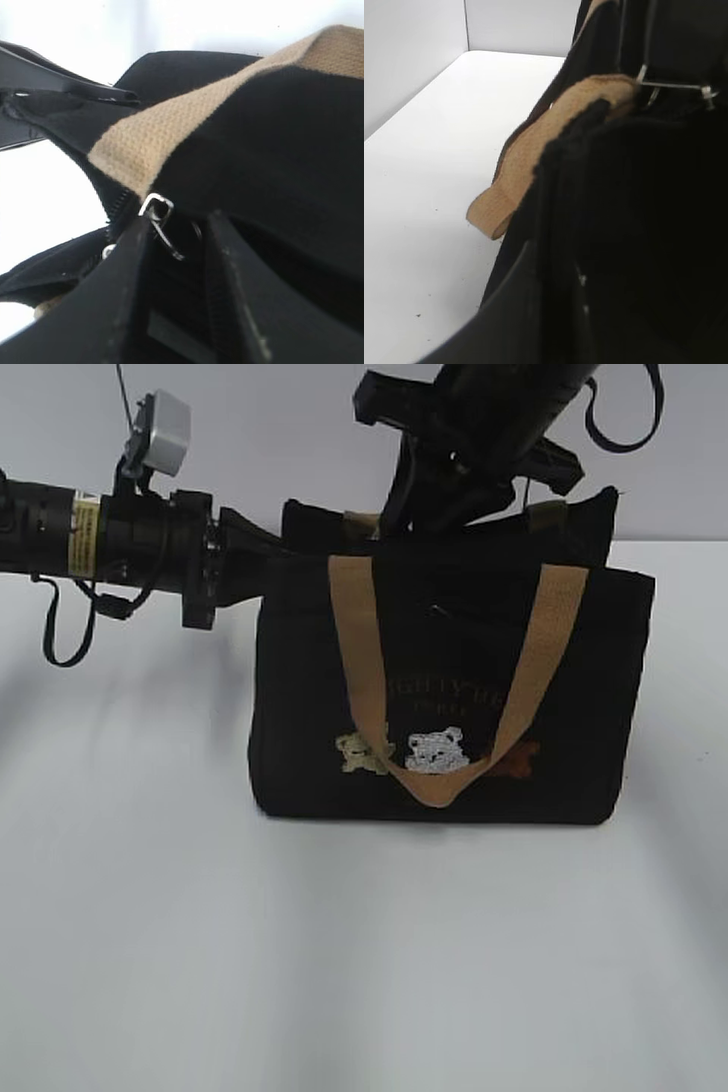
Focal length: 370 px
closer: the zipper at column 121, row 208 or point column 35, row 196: The zipper at column 121, row 208
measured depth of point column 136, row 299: 0.083 meters
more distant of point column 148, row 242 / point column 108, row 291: Point column 148, row 242
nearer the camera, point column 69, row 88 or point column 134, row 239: Point column 134, row 239
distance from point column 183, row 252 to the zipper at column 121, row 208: 0.022 meters
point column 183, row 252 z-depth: 0.109 meters
